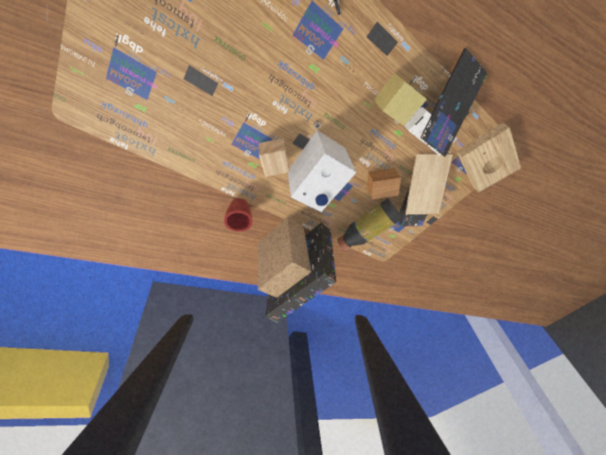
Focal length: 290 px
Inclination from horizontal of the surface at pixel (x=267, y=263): 90 deg
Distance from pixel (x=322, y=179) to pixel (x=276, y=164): 7.3 cm
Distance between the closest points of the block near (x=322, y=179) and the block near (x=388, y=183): 6.5 cm
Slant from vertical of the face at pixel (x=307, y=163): 0 deg
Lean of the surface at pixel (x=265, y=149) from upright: 1 deg
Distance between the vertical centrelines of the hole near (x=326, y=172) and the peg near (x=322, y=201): 4.7 cm
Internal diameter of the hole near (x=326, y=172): 1.7 cm
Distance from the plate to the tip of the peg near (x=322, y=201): 0.6 cm
